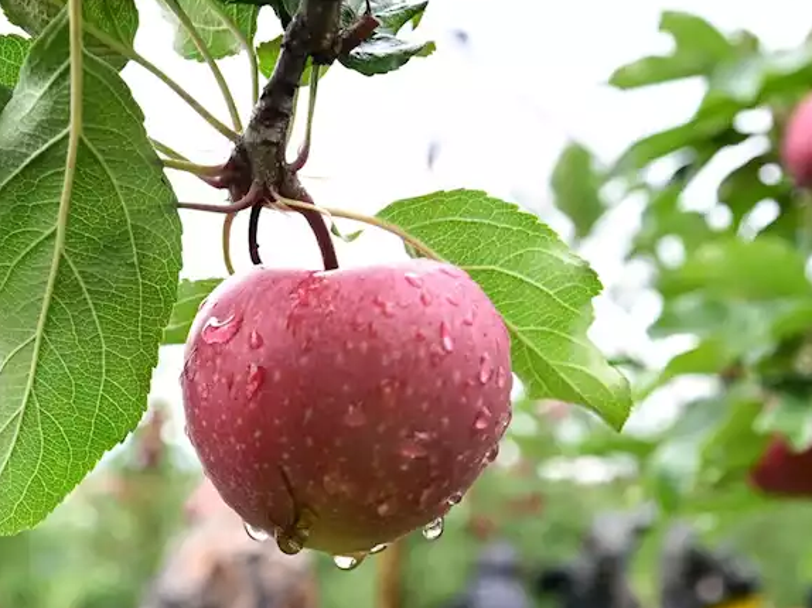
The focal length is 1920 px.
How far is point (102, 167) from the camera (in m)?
0.45
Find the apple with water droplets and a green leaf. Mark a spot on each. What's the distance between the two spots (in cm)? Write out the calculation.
Apple with water droplets: at (347, 398), depth ≈ 45.0 cm
Green leaf: at (57, 283), depth ≈ 44.5 cm
Gap in the image plane ≈ 7.2 cm
Depth gap = 45.0 - 44.5 = 0.5 cm
Distance = sqrt(gap in the image plane^2 + depth gap^2) = sqrt(7.2^2 + 0.5^2) = 7.2 cm
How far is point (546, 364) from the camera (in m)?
0.47
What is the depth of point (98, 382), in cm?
44.5
